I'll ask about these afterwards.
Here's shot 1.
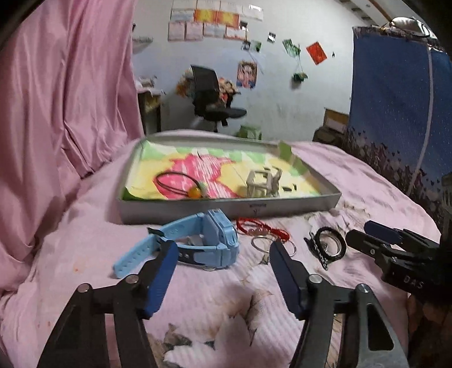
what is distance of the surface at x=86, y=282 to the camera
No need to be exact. 10 centimeters
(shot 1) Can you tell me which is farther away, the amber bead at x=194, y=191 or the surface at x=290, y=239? The amber bead at x=194, y=191
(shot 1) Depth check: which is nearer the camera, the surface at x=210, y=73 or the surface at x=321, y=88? The surface at x=210, y=73
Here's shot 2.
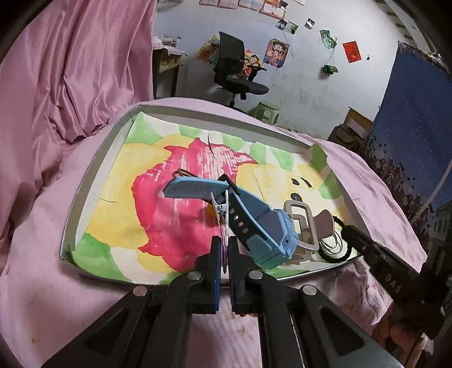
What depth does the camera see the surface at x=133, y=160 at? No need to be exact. 19 centimeters
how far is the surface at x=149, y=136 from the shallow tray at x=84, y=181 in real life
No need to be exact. 13 centimeters
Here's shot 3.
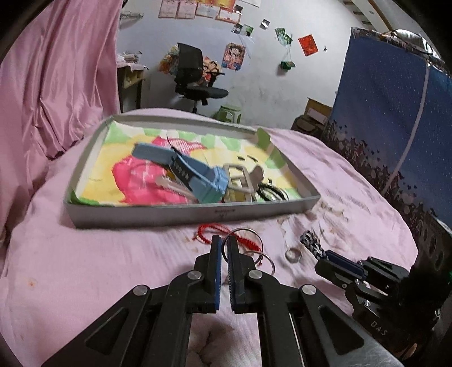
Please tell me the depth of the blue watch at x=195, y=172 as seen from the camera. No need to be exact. 18 centimeters
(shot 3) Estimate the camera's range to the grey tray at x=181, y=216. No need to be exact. 16 centimeters
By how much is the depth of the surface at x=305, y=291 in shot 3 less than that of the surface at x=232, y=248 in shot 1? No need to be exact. 7 centimeters
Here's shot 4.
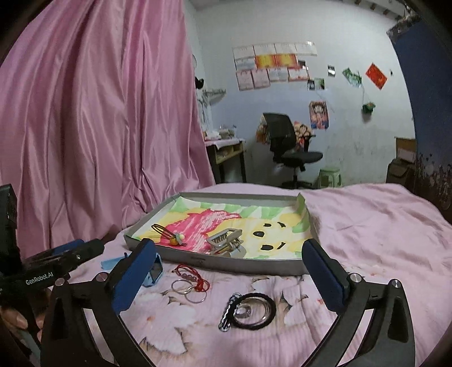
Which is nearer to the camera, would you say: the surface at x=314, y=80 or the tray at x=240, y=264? The tray at x=240, y=264
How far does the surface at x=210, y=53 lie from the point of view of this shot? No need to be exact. 192 centimeters
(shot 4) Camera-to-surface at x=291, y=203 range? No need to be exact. 43 centimeters
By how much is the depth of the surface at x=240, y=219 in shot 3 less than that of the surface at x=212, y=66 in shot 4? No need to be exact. 177 centimeters
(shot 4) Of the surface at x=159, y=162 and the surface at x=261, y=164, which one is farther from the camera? The surface at x=261, y=164
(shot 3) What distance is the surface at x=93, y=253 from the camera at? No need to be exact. 11 centimeters
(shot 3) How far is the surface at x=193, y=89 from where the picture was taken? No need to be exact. 141 centimeters
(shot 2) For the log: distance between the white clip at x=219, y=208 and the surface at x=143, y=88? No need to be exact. 84 centimeters
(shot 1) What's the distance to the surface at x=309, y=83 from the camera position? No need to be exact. 215 centimeters
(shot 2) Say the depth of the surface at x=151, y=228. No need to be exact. 14 centimeters
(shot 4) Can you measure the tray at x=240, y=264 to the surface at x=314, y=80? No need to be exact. 239 centimeters
